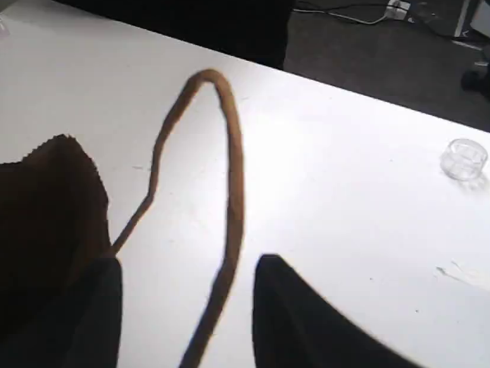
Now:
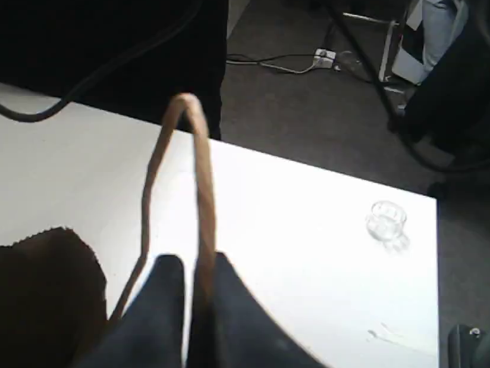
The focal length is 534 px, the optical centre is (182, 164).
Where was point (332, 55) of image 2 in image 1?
[406, 6]
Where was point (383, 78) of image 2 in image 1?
[460, 33]
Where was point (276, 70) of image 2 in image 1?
[344, 20]
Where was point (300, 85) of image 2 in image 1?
[369, 37]
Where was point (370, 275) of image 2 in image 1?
[443, 213]
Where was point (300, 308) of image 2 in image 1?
[364, 240]
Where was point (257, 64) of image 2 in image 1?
[324, 13]
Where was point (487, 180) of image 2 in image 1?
out of view
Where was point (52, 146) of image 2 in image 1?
[114, 67]
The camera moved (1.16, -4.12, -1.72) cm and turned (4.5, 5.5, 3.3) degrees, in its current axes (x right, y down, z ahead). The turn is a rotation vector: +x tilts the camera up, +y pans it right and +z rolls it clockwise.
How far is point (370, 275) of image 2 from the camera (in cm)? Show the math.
Match in image 1: (443, 213)
Lens distortion: small
Corrected for the turn = (443, 213) rotated by (-4.5, -5.5, -3.3) degrees = (388, 240)
Parallax in y = 240 - 275 = -35 px
Pixels from centre = 240 - 164 = 76 px
Depth = (focal length * move down - pixels from centre * move ahead) / parallax = (534 * (-4.12) - 76 * (-1.72)) / (-35) = (-2200.08 - (-130.72)) / (-35) = -2069.36 / (-35) = 59.1 cm
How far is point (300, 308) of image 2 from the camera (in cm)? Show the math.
Match in image 1: (364, 240)
Lens distortion: small
Corrected for the turn = (364, 240) rotated by (-4.5, -5.5, -3.3) degrees = (316, 272)
Parallax in y = 272 - 308 = -36 px
Pixels from centre = 272 - 164 = 108 px
Depth = (focal length * move down - pixels from centre * move ahead) / parallax = (534 * (-4.12) - 108 * (-1.72)) / (-36) = (-2200.08 - (-185.76)) / (-36) = -2014.32 / (-36) = 56.0 cm
